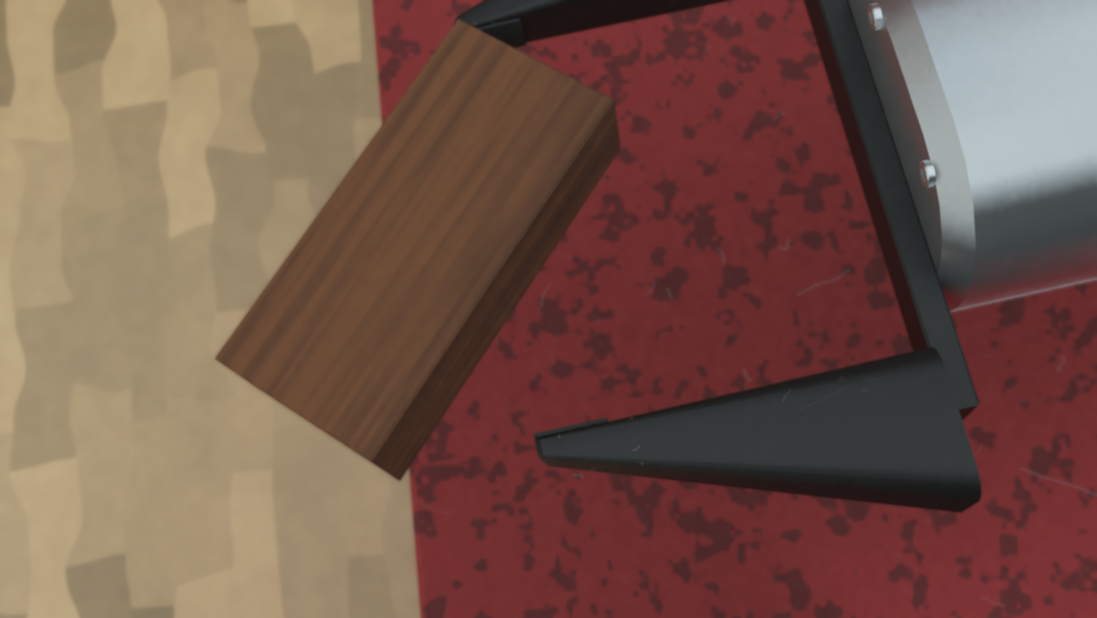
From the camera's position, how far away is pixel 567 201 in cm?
24.6

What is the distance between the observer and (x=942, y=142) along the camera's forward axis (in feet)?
0.697

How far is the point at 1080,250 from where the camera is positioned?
0.716 feet

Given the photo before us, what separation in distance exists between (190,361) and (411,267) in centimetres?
87.4

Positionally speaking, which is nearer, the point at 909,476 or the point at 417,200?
the point at 909,476

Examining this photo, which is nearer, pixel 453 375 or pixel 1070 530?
pixel 453 375

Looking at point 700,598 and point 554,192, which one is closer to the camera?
point 554,192

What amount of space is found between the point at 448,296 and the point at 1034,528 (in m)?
0.209

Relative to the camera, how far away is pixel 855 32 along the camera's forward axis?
0.798 ft

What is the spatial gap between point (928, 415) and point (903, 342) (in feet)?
0.489

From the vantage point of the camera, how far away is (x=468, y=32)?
24.7 cm

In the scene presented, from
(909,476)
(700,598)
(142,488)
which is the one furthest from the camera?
(142,488)

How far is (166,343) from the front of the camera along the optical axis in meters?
1.057

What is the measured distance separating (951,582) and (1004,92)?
7.05 inches

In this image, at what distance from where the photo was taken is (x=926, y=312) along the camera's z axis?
0.224m

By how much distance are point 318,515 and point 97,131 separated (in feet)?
1.367

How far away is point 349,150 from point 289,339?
88.6 centimetres

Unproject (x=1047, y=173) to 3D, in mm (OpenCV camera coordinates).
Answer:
(89, -24, 209)

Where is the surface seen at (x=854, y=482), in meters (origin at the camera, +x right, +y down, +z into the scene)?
(0.055, 0.031, 0.213)

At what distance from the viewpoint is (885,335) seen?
14.00 inches

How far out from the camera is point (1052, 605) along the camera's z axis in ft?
1.114

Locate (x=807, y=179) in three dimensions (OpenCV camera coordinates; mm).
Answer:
(81, -40, 365)

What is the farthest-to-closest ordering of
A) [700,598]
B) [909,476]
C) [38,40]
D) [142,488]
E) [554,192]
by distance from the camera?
1. [38,40]
2. [142,488]
3. [700,598]
4. [554,192]
5. [909,476]
